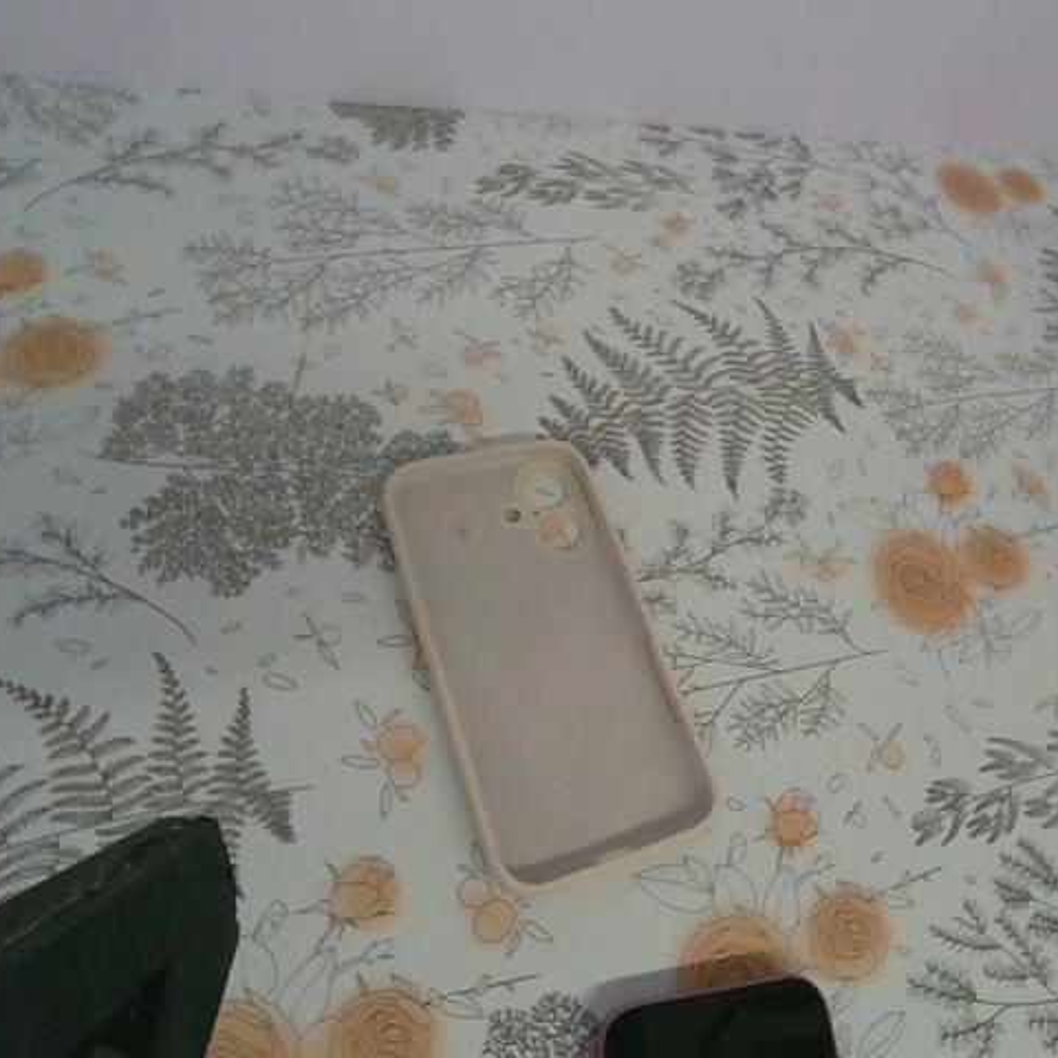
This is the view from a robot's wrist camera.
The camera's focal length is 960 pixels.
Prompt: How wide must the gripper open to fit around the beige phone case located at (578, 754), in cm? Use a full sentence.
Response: The beige phone case located at (578, 754) is approximately 7.8 centimetres in width.

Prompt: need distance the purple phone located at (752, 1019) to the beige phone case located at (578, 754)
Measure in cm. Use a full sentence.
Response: Going straight from the purple phone located at (752, 1019) to the beige phone case located at (578, 754) covers 9.4 centimetres.

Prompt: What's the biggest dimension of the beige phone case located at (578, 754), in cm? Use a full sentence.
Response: The longest measurement of the beige phone case located at (578, 754) is around 15.1 centimetres.

